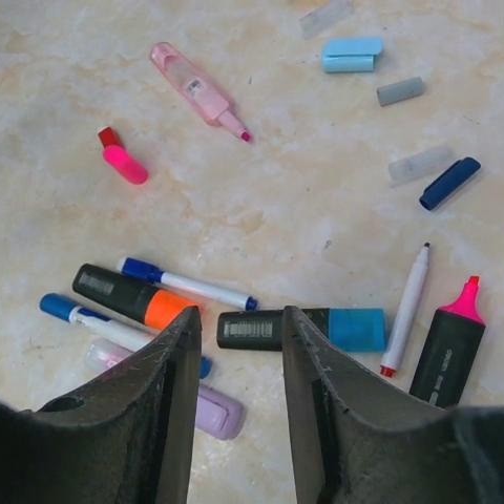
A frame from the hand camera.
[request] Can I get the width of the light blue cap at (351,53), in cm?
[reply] That'd be about 2.4 centimetres.
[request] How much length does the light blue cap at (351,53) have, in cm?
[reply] Best guess, 4.0 centimetres.
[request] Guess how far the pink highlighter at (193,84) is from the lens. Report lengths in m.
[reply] About 0.366 metres.
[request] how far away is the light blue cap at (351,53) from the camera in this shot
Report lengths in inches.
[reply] Depth: 13.0 inches.
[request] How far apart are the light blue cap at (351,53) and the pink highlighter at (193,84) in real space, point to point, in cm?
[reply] I'd say 12.5 centimetres.
